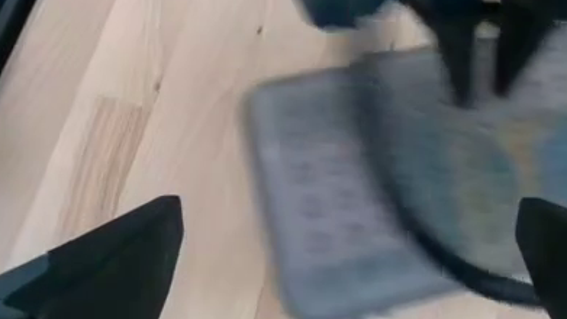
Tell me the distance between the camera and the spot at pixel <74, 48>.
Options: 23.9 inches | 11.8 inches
11.8 inches

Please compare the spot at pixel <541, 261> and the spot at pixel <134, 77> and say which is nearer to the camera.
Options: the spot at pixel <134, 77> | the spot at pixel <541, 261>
the spot at pixel <541, 261>

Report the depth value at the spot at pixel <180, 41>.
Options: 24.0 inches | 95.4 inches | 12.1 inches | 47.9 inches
12.1 inches

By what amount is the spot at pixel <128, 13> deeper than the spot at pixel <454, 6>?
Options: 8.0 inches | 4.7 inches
4.7 inches

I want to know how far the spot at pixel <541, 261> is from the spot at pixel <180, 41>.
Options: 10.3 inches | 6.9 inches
10.3 inches

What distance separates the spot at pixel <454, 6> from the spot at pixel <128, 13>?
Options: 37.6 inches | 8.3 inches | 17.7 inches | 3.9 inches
8.3 inches

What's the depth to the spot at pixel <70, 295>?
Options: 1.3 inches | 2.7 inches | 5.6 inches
2.7 inches

